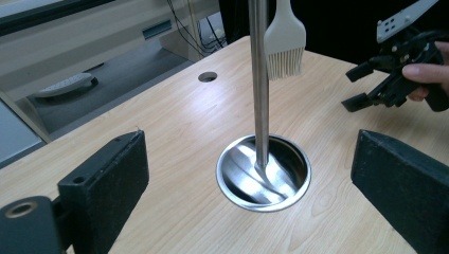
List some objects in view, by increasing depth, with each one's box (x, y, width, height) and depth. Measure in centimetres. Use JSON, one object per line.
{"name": "white basting brush", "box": [264, 0, 42, 80], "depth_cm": 18.8}
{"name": "round metal bowl", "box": [216, 135, 95, 77], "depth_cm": 34.3}

